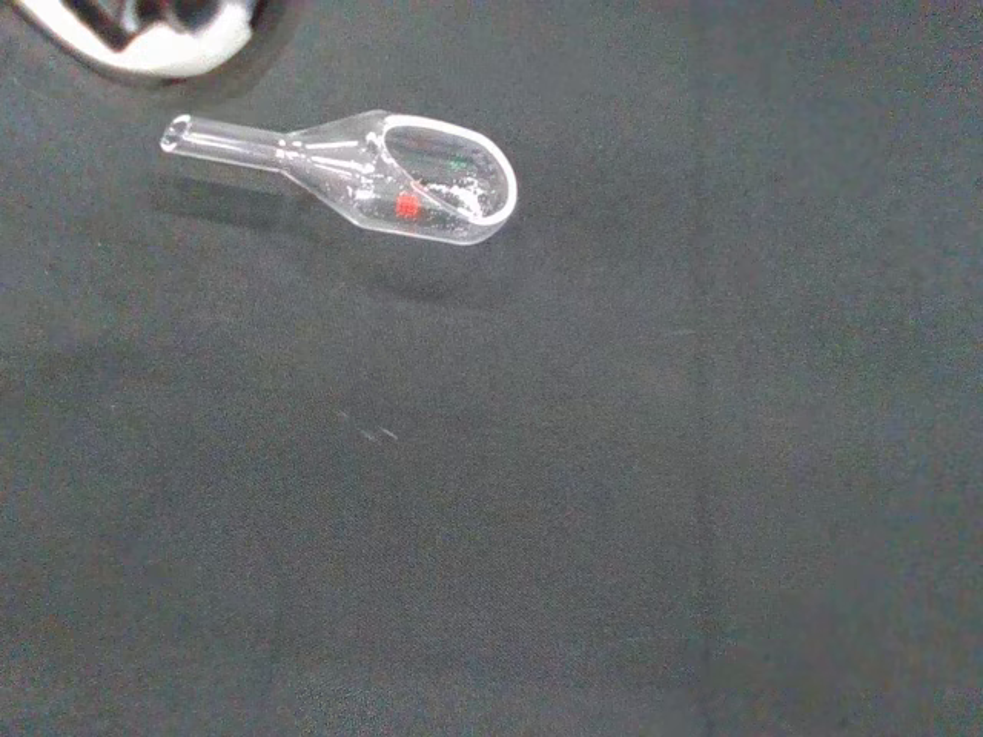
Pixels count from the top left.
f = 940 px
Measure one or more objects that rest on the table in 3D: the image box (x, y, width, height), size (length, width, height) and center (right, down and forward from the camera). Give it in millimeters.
clear glass scoop: [160, 111, 356, 135], [107, 31, 24], [-46, -64, 294] mm

